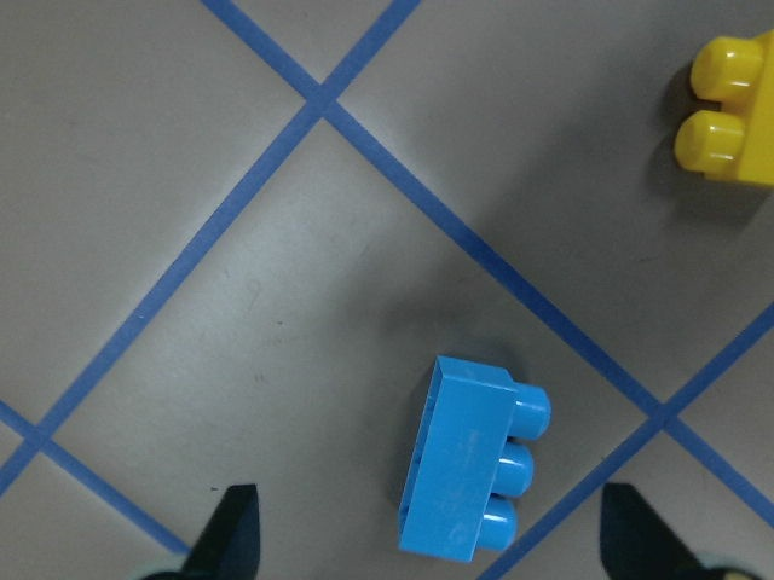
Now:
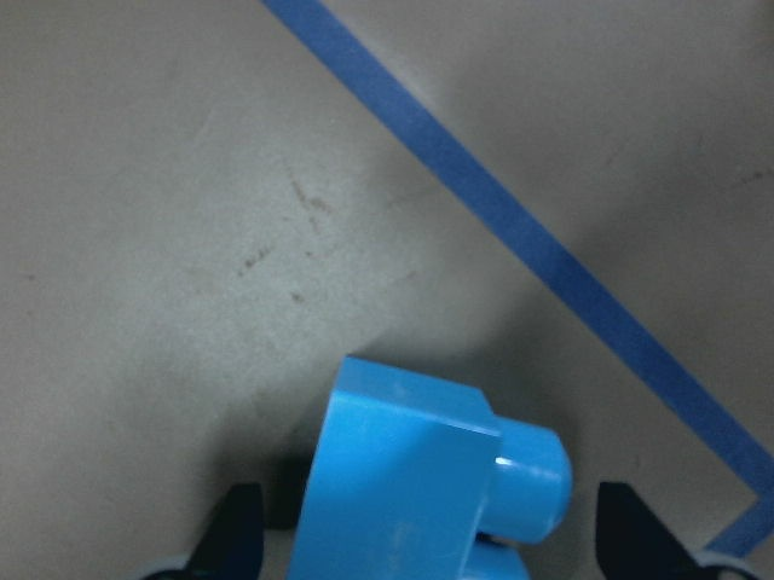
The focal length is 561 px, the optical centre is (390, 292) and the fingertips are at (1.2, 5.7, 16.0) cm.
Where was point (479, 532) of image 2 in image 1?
[508, 436]
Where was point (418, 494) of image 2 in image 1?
[481, 419]
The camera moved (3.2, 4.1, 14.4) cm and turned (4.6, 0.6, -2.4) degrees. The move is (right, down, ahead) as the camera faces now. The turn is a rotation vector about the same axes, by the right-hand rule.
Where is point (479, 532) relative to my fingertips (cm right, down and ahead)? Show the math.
In image 1: (508, 436)
Lens distortion: small
With the camera's turn undone = (508, 436) rotated by (-4.6, -0.6, 2.4) degrees = (497, 490)
Disparity in y = 490 − 532 = -42 px
Pixels from centre = 490 − 292 = 198 px
Depth = (focal length × move down − pixels from centre × move ahead) / disparity = (561 × 4.1 − 198 × 14.4) / (-42) = (2300.1 − 2851.2) / (-42) = -551.1 / (-42) = 13.1 cm
Right of the camera = (x − centre x) × depth / focal length = (479 − 390) × 13.1 / 561 = 2.1 cm
Down from the camera = (y − centre y) × depth / focal length = (532 − 292) × 13.1 / 561 = 5.6 cm
Offset = (right, down, depth) − fingertips = (2.1, 5.6, 13.1) − (1.2, 5.7, 16.0) = (0.9, -0.1, -2.9) cm
Would the fingertips close on that exact spot? maybe
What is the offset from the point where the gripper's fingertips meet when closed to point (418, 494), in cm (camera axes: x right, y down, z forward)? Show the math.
In image 1: (481, 419)
Lens distortion: small
With the camera's turn undone = (481, 419) rotated by (-4.6, -0.6, 2.4) degrees = (470, 471)
Disparity in x = 470 − 418 = 52 px
Pixels from centre = 470 − 390 = 80 px
Depth = (focal length × move right − pixels from centre × move ahead) / disparity = (561 × 3.2 − 80 × 14.4) / 52 = (1795.2 − 1152) / 52 = 643.2 / 52 = 12.4 cm
Right of the camera = (x − centre x) × depth / focal length = (418 − 390) × 12.4 / 561 = 0.6 cm
Down from the camera = (y − centre y) × depth / focal length = (494 − 292) × 12.4 / 561 = 4.5 cm
Offset = (right, down, depth) − fingertips = (0.6, 4.5, 12.4) − (1.2, 5.7, 16.0) = (-0.6, -1.2, -3.6) cm
Would the fingertips close on that exact spot? maybe
